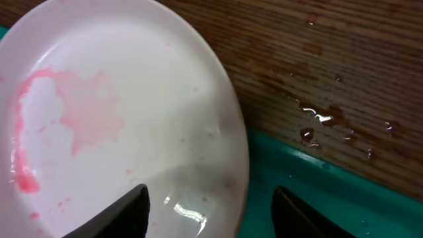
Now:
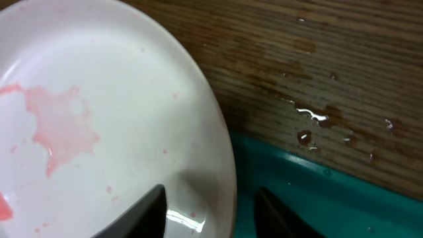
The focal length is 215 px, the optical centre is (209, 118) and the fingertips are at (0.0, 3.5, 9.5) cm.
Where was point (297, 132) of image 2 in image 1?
[300, 129]
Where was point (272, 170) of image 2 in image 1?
[275, 162]
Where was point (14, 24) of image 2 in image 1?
[52, 14]
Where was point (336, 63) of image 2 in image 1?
[341, 66]
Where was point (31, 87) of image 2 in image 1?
[61, 71]
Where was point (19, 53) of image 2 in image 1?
[53, 40]
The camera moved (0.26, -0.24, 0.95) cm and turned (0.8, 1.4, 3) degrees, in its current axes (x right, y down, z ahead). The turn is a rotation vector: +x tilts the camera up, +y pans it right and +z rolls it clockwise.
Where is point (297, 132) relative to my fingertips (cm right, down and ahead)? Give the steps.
Same point in image 1: (300, 129)
Lens distortion: small
Corrected for the turn = (300, 129) rotated by (-0.8, -1.4, -3) degrees = (294, 127)
Parallax in y = 127 - 132 = -5 px, too small to triangulate
Depth by eye: about 11.8 cm
Right of the camera = (x - centre x) * depth / focal length = (297 - 209) * 11.8 / 215 = 4.8 cm
Down from the camera = (y - centre y) * depth / focal length = (132 - 118) * 11.8 / 215 = 0.8 cm
Offset = (right, down, depth) - fingertips = (4.8, 0.8, 11.8) - (0.0, 3.5, 9.5) = (4.8, -2.7, 2.3) cm
Would the fingertips close on that exact spot? no
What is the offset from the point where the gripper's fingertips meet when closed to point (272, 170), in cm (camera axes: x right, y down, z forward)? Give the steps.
Same point in image 1: (275, 162)
Lens distortion: small
Corrected for the turn = (275, 162) rotated by (-0.8, -1.4, -3) degrees = (272, 161)
Parallax in y = 161 - 170 = -9 px, too small to triangulate
Depth by eye: about 11.5 cm
Right of the camera = (x - centre x) * depth / focal length = (272 - 209) * 11.5 / 215 = 3.4 cm
Down from the camera = (y - centre y) * depth / focal length = (170 - 118) * 11.5 / 215 = 2.8 cm
Offset = (right, down, depth) - fingertips = (3.4, 2.8, 11.5) - (0.0, 3.5, 9.5) = (3.4, -0.7, 2.0) cm
Would the fingertips close on that exact spot? no
